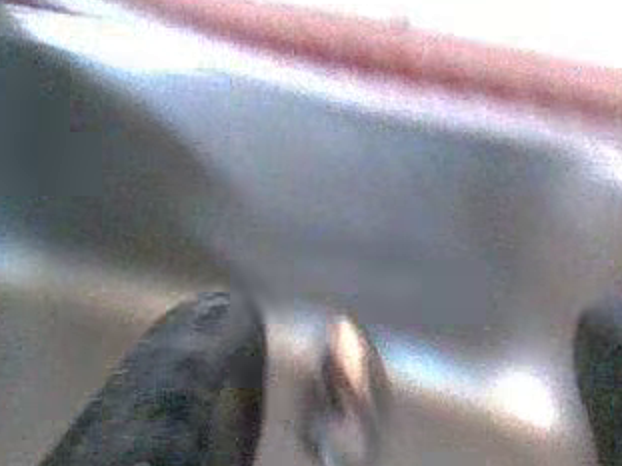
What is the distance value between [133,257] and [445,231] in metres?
0.16

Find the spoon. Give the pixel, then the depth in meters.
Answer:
(341,383), 0.375 meters

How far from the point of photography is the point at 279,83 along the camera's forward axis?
0.34 metres

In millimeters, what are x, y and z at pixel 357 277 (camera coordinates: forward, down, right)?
(358, 20, 21)

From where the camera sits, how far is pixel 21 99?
0.38 m

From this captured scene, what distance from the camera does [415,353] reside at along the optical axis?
1.198 feet

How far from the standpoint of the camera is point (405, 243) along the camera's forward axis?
1.123 ft

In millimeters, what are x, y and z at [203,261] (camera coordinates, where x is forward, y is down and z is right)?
(385, 14, -51)

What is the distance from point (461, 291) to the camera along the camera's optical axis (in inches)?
13.46

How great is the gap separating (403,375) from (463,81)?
140 mm

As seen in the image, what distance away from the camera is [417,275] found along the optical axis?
1.139 ft

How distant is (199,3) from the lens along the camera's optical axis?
0.43m

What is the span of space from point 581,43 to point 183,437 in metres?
0.35

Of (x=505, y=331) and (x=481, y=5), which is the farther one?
(x=481, y=5)

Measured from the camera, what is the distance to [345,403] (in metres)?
0.37

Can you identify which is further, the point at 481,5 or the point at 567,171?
the point at 481,5

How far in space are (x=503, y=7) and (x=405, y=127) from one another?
10.3 cm
